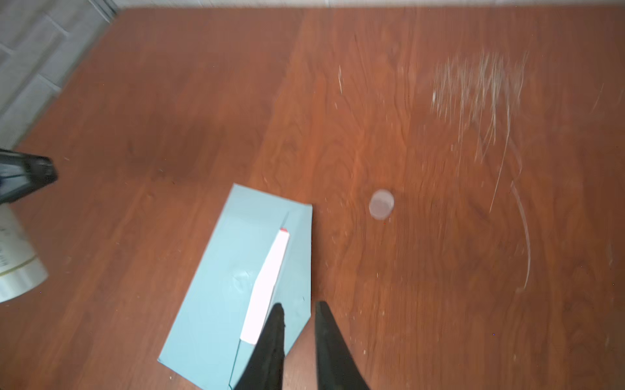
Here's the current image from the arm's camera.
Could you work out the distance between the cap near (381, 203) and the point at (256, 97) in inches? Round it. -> roughly 11 in
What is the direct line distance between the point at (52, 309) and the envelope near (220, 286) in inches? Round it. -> roughly 10 in
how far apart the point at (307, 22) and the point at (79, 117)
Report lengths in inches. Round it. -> roughly 20 in
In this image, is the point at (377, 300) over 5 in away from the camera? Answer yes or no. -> yes
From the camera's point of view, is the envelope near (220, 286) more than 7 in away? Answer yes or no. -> yes
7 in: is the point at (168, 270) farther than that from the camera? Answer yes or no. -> yes
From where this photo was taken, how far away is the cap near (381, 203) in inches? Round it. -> roughly 11 in
